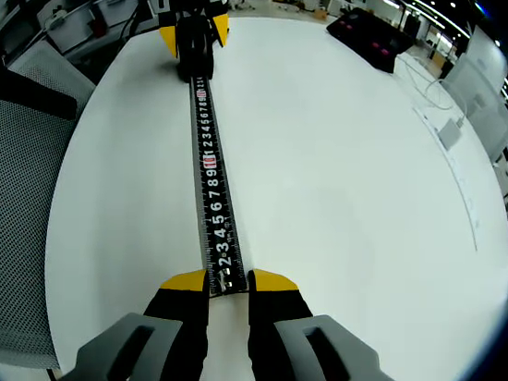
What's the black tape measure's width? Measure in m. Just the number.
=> 0.025
